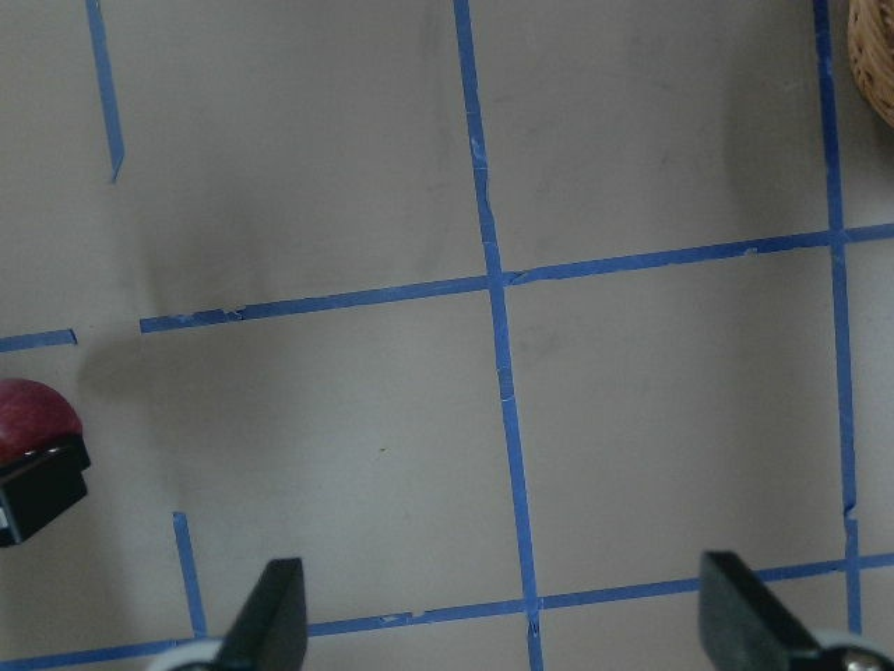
(1) State whether the apple at <35, 413> appears left or right of the gripper.
Solution: left
(2) How much distance separates the camera from the apple at <35, 413>? Use centimeters.
Solution: 38.2
